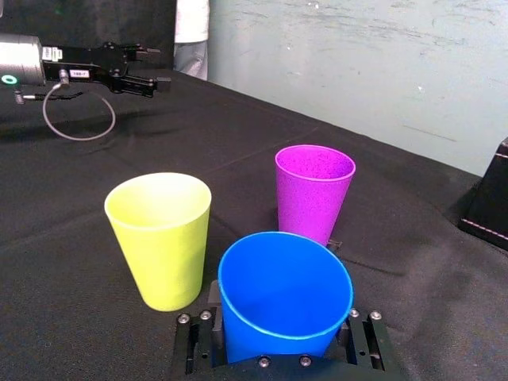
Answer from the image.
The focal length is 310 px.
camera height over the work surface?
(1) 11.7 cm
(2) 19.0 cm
2
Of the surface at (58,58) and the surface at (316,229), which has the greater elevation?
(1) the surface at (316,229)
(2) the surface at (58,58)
2
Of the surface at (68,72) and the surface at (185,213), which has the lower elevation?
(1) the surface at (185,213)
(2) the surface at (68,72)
1
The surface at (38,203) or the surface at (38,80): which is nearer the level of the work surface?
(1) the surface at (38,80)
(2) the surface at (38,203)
2
